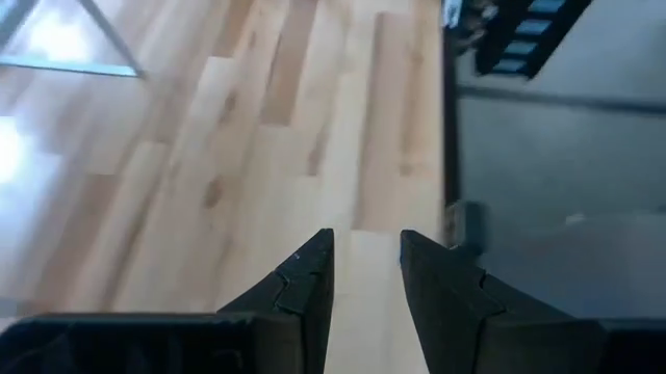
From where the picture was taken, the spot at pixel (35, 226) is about 35.9 cm away.
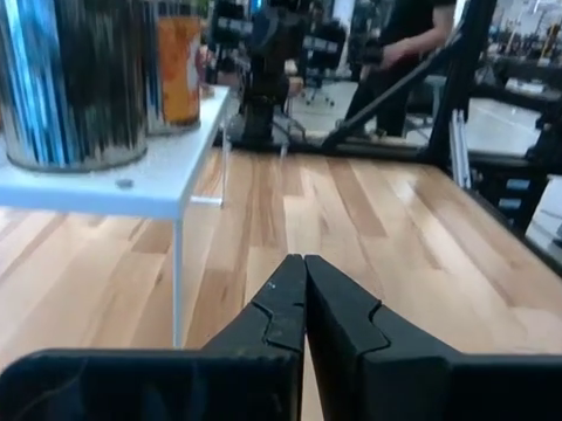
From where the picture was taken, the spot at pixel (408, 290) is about 37.3 cm away.
